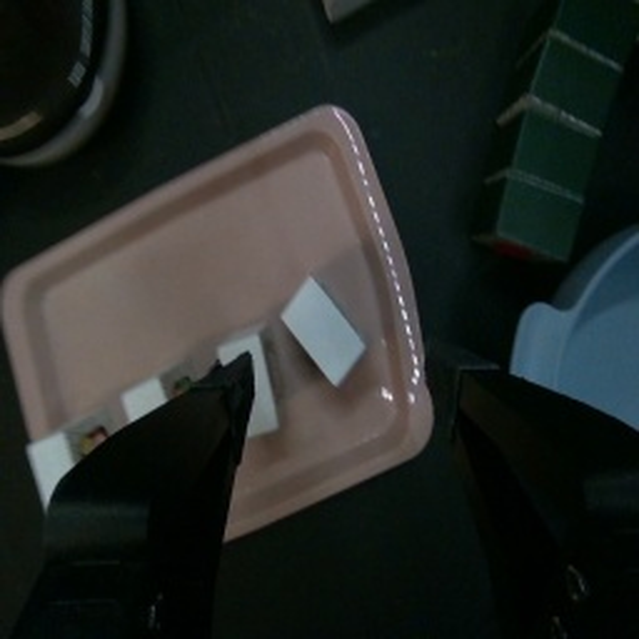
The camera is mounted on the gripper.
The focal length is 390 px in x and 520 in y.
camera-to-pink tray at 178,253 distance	248 mm
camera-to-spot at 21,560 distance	262 mm
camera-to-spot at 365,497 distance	241 mm
